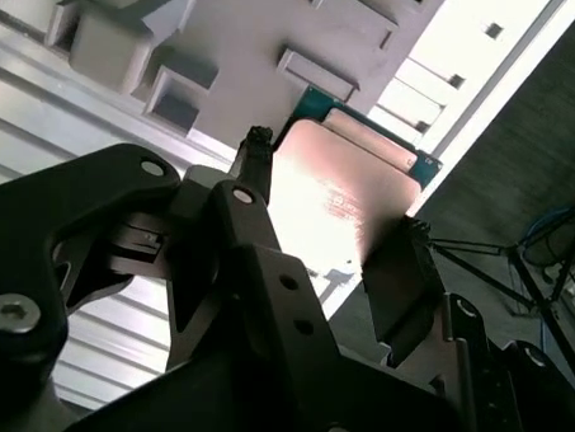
the surface at 475,175 rearward offset from the surface at 429,40 (centimetres): 98
the surface at 335,422 z-depth (centimetres): 6
further back: the surface at 573,120 or the surface at 447,137: surface at 573,120
the surface at 570,314 z distance from camera (centimetres): 108
range to the surface at 47,271 (centimetres): 7
the surface at 447,137 distance from the surface at 475,175 (centimetres): 102
